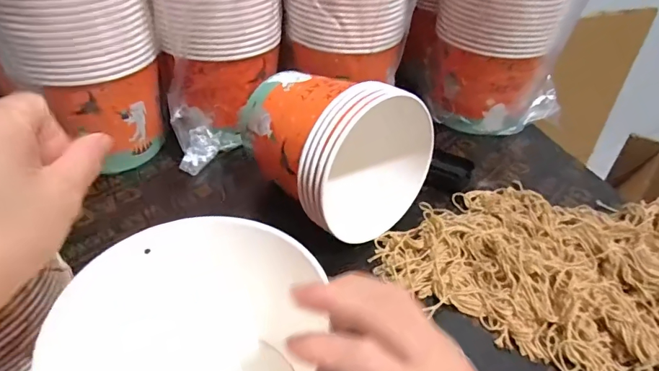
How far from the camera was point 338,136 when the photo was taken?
1.316 ft

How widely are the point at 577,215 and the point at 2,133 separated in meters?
0.546

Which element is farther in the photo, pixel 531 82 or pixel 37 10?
pixel 531 82

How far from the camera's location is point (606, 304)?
407 millimetres

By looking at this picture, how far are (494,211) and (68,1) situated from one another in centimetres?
51.6

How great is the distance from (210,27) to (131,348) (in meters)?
0.391

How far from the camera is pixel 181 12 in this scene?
504 mm

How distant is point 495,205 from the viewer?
1.761 feet

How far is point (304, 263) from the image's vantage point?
298mm

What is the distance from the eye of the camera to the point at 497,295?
1.412ft

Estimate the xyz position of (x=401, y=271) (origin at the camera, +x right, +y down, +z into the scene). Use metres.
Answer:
(0.074, 0.087, 0.449)

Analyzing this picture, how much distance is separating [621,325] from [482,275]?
0.123 m

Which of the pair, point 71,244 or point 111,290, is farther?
point 71,244

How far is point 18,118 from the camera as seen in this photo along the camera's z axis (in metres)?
0.211

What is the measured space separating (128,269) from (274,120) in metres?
0.234

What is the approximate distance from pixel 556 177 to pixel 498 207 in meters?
0.140

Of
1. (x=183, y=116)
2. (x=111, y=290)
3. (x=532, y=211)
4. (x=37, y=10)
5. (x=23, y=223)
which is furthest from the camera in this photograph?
(x=183, y=116)

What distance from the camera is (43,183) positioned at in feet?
0.694

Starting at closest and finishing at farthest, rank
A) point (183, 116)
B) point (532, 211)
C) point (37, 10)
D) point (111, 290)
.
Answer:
point (111, 290) < point (37, 10) < point (532, 211) < point (183, 116)

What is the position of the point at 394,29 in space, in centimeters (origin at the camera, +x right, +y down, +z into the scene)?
(8.7, -21.2, 59.5)

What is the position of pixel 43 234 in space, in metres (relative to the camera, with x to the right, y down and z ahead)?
(-0.139, 0.024, 0.213)

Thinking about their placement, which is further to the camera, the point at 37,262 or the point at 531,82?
the point at 531,82

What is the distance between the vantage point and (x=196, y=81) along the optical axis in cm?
56.6
